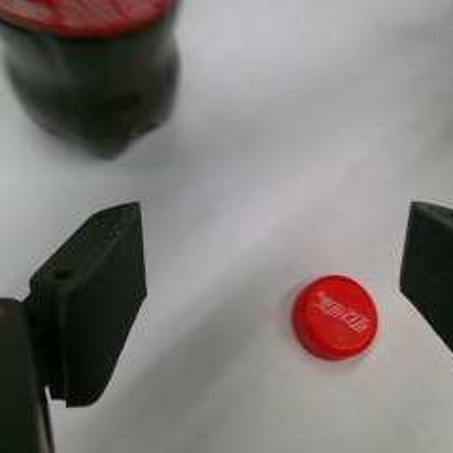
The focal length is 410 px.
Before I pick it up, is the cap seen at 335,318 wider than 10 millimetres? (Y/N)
Y.
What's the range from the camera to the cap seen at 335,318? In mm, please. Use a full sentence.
In camera coordinates, the cap seen at 335,318 has a depth of 149 millimetres.
